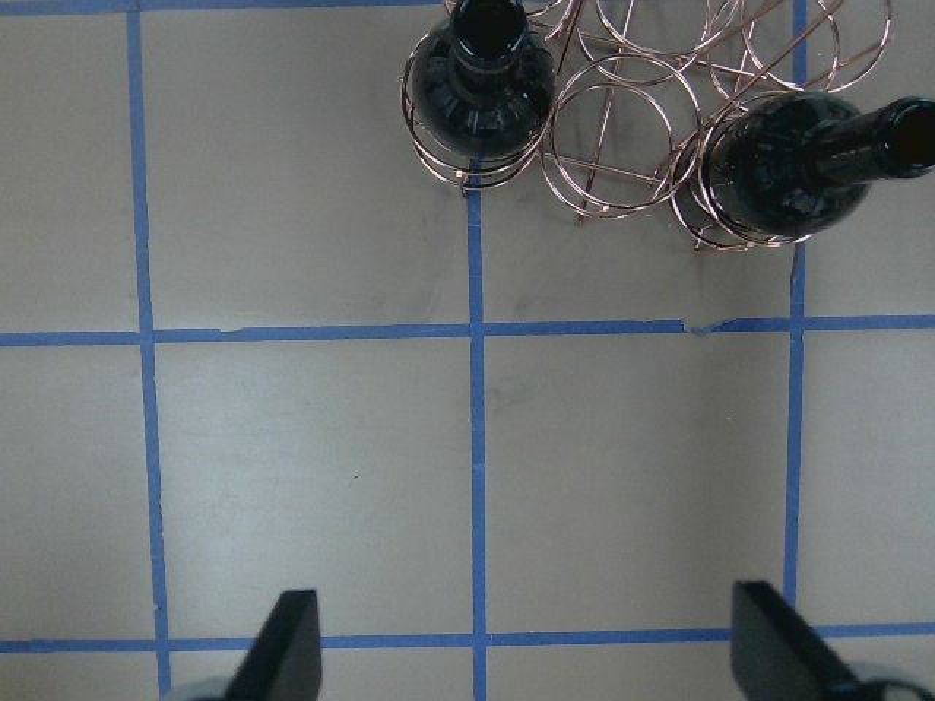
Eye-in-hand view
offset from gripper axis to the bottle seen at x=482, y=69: 0.8 cm left and 15.2 cm up.
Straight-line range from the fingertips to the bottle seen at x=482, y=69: 18.2 cm.
